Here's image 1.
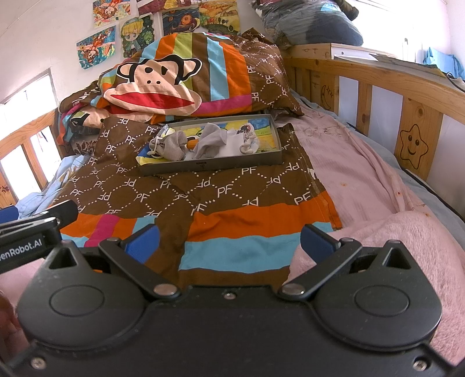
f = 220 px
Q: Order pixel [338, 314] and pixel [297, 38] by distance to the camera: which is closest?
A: Pixel [338, 314] is the nearer one.
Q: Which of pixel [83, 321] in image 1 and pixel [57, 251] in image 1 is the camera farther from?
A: Pixel [57, 251] in image 1 is more distant.
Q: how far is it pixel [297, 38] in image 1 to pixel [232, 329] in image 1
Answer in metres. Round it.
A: Just about 1.15 m.
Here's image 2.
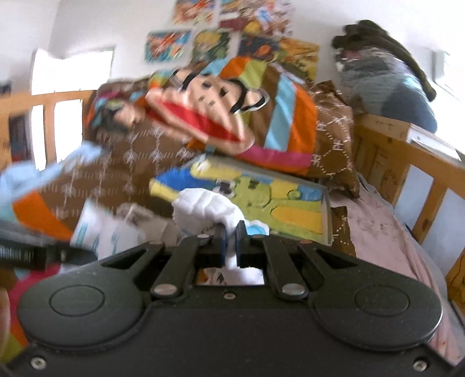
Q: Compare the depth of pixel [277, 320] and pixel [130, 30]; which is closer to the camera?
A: Going with pixel [277, 320].
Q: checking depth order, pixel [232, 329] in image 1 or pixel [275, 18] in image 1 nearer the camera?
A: That's pixel [232, 329] in image 1.
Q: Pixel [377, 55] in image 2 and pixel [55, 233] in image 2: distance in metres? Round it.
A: About 1.45 m apart.
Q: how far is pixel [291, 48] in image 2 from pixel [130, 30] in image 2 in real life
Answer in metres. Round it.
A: roughly 1.18 m
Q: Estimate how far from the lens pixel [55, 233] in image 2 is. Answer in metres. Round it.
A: Close to 0.26 m.
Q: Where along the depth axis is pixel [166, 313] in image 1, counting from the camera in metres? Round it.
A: It's 0.05 m away.
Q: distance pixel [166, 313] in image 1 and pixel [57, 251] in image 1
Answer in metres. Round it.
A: Around 0.06 m, point to point.
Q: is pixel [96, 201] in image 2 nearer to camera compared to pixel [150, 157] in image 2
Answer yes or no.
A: yes
